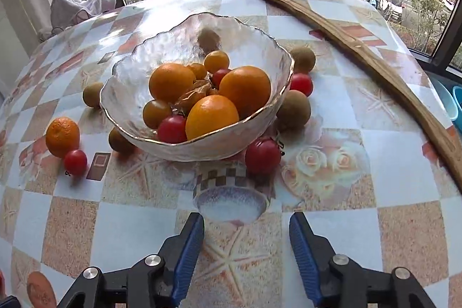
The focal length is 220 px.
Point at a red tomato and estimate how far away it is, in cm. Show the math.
Location: (262, 155)
Opposite edges: (263, 137), (263, 177)
Span in the image = 177 - 137 = 40 px
Actual span ≈ 2.5 cm
Depth = focal length * actual span / span in the image = 220 * 2.5 / 40 = 13.8 cm
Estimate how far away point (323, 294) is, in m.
0.063
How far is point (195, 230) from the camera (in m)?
0.104
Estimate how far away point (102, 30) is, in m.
0.273
